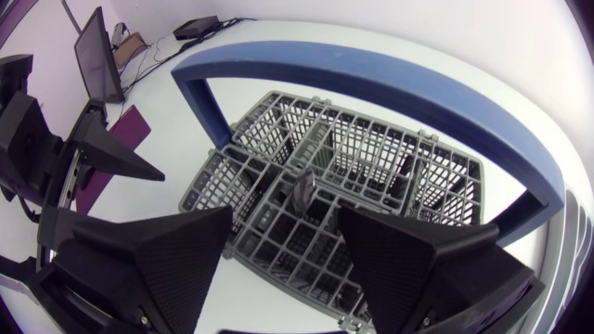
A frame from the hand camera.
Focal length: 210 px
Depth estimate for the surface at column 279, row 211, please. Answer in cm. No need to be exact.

14 cm

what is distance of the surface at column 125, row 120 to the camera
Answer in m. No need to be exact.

0.50 m

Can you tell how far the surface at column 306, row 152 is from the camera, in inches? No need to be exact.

7 in

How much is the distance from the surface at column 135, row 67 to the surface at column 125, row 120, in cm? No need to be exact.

56 cm

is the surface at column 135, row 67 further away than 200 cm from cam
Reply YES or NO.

NO

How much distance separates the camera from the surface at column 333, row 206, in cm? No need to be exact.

13 cm

